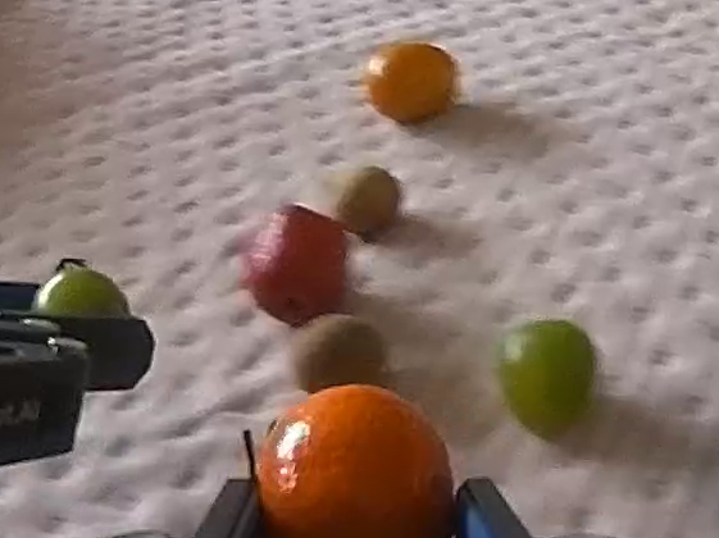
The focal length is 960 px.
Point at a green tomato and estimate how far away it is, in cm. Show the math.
Pixel: (541, 361)
Endpoints: (547, 320), (547, 437)
Apparent span = 437 − 320 = 117 px
True span ≈ 3.0 cm
Depth = focal length × true span / apparent span = 960 × 3.0 / 117 = 24.6 cm
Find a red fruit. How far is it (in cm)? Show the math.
Pixel: (291, 269)
Endpoints: (242, 265), (345, 265)
Apparent span = 345 − 242 = 103 px
True span ≈ 3.2 cm
Depth = focal length × true span / apparent span = 960 × 3.2 / 103 = 29.8 cm
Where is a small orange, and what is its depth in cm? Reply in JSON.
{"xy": [355, 472], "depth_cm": 13.6}
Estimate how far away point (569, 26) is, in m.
0.44
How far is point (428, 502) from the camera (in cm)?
13.8
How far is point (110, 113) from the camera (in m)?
0.43
